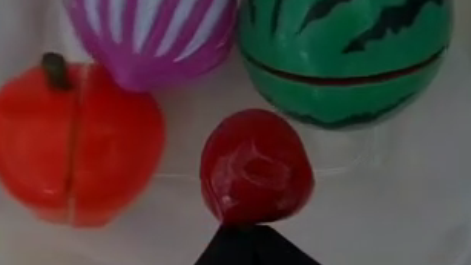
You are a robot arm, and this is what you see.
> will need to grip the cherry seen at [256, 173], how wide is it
~2.3 centimeters
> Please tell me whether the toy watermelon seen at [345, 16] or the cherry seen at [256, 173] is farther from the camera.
The toy watermelon
